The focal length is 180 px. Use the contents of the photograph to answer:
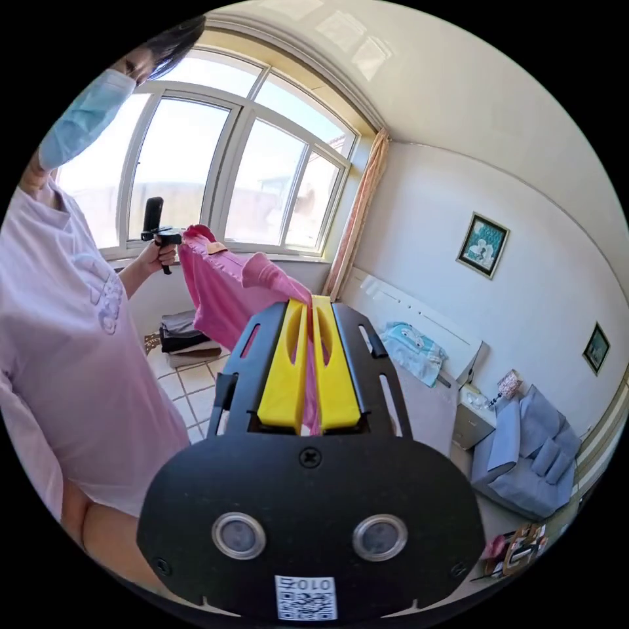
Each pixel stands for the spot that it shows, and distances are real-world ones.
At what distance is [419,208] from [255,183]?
196.0 centimetres

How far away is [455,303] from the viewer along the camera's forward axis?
5.918 ft

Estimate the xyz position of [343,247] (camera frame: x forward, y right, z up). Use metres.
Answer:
(2.296, 0.403, 0.947)

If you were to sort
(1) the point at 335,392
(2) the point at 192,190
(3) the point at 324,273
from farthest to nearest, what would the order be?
(3) the point at 324,273, (2) the point at 192,190, (1) the point at 335,392

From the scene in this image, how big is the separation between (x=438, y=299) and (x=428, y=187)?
146.0 centimetres

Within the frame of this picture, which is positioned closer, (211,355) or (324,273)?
(211,355)

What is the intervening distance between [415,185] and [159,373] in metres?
3.407

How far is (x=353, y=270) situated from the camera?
2.622 meters

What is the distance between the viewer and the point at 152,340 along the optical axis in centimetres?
127.9

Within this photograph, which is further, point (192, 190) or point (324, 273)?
point (324, 273)

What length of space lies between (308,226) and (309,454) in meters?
2.566

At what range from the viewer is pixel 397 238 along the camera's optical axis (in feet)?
6.968

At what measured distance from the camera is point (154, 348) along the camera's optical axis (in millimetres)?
1233

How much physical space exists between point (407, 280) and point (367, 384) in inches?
97.35

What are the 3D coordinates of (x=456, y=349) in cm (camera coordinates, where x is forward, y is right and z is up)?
(181.9, 175.6, -37.7)

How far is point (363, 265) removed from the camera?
2.519m

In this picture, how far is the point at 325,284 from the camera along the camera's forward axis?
101.45 inches

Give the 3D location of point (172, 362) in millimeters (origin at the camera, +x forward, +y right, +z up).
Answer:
(1141, -1089, -334)

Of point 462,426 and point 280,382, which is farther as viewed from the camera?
point 462,426

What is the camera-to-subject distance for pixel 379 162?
1771 mm

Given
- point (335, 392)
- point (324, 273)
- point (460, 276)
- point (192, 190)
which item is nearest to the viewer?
point (335, 392)

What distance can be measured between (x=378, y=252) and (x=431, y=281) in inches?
32.07

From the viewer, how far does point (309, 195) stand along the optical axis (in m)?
2.002
